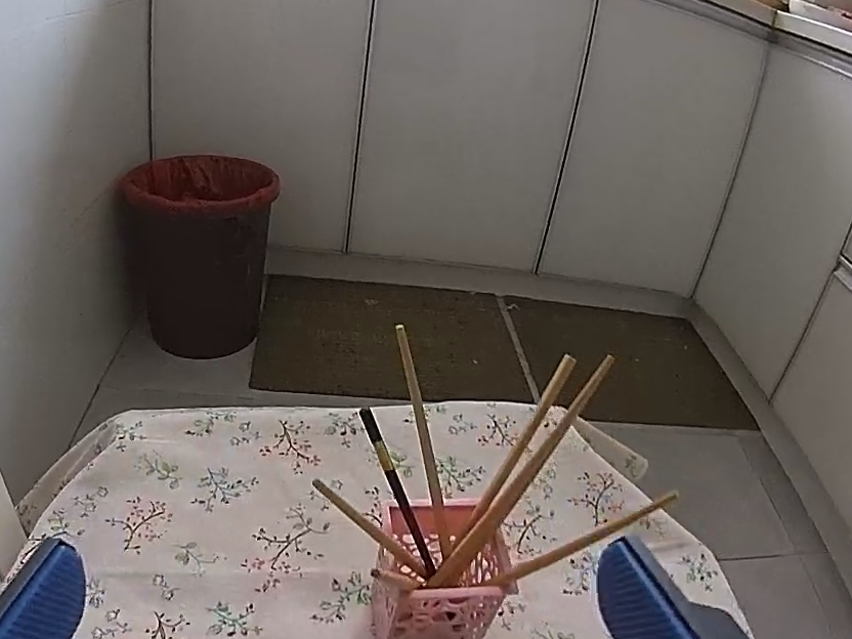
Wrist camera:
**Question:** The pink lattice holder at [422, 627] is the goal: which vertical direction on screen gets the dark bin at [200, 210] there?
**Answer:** down

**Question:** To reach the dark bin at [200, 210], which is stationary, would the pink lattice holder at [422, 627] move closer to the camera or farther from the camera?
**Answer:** farther

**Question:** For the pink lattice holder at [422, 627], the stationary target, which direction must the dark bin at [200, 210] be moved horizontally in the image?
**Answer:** right

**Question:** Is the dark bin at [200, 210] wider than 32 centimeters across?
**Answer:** nope

